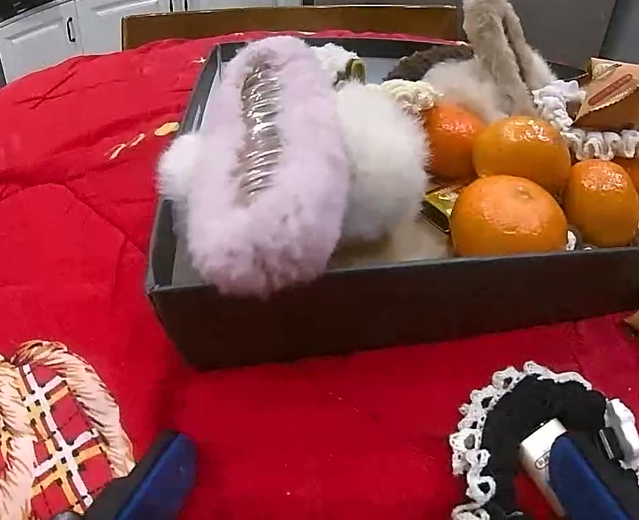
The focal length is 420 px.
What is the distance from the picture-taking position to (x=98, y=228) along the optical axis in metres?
0.18

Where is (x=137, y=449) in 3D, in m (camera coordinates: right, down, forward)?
(-0.056, 0.054, 0.107)

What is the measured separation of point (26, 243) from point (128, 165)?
7.0cm

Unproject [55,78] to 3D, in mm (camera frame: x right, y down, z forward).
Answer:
(-286, -201, 353)

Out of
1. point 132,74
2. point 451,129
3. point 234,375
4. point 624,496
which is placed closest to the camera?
point 624,496

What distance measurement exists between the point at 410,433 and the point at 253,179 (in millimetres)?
83

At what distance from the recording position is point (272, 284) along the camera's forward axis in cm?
9.2

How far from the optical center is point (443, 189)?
0.18m

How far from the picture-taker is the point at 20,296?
0.15 meters

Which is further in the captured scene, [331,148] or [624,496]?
[331,148]

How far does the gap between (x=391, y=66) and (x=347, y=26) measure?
0.37m

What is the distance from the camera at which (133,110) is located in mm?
262

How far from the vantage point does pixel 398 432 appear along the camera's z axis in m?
0.11

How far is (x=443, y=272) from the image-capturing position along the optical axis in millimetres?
109

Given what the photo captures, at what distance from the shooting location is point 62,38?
1.29 metres

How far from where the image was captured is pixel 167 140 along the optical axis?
22.4 cm

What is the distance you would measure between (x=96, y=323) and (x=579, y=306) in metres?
0.18

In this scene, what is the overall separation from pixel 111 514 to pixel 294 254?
69mm

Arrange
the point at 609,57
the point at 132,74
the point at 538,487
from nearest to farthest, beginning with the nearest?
the point at 538,487 < the point at 132,74 < the point at 609,57

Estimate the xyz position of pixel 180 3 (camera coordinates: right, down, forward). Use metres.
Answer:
(-0.543, -0.966, 1.293)

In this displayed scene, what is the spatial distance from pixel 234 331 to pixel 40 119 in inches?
11.88

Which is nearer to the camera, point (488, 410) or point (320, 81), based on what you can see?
point (488, 410)

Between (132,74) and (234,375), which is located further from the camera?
(132,74)
